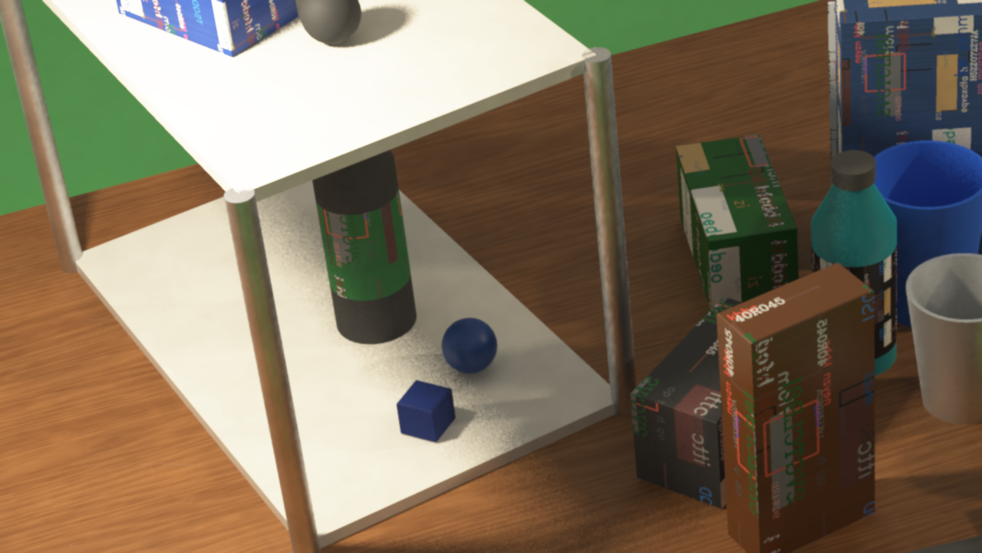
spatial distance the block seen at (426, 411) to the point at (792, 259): 1.0 ft
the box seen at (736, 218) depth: 5.7 ft
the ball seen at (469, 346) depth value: 5.6 ft
